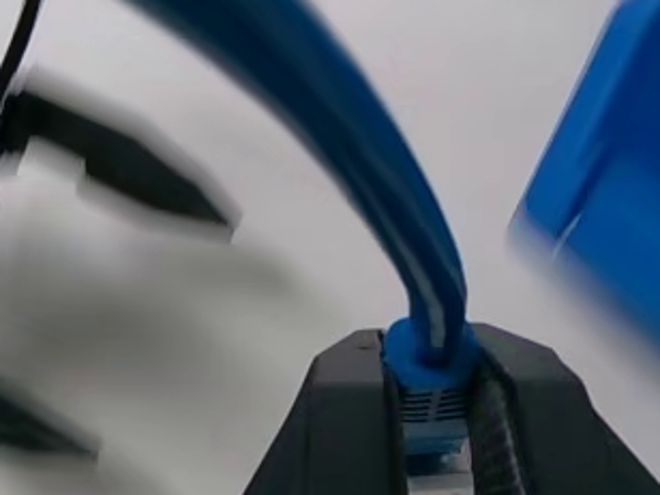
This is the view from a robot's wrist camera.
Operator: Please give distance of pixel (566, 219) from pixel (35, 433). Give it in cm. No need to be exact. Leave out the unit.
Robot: 14
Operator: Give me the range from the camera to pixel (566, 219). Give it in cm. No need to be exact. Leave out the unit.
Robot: 19
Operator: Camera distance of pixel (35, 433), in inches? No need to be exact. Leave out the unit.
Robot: 8
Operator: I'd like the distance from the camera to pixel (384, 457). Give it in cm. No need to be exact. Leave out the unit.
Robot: 7
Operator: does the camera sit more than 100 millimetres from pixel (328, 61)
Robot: Nope
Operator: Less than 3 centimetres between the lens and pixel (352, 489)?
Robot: Nope
